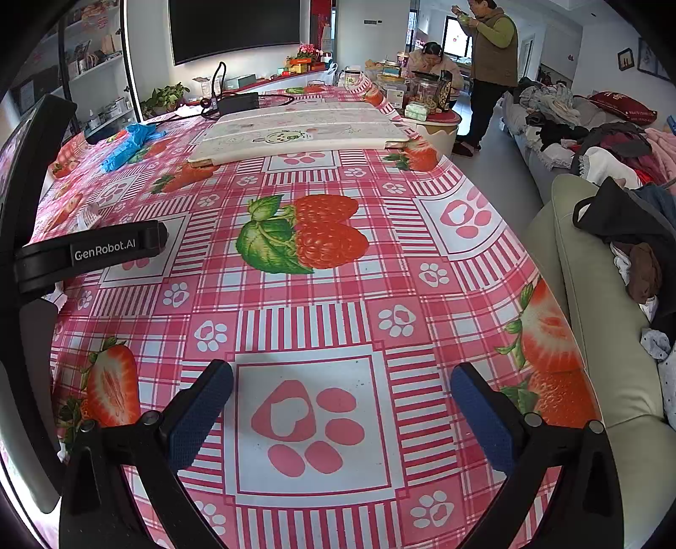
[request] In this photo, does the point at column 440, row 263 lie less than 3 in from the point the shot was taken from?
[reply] no
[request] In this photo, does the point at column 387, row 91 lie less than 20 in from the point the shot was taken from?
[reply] no
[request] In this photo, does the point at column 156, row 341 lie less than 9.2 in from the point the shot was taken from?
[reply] yes
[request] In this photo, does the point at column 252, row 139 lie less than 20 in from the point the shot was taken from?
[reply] yes
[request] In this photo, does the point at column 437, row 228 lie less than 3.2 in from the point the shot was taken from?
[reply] no
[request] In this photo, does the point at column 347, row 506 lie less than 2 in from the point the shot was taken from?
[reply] no
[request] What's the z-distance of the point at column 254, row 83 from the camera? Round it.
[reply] I'd estimate 74 in.
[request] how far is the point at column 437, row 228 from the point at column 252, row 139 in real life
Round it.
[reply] Somewhere around 9 in.
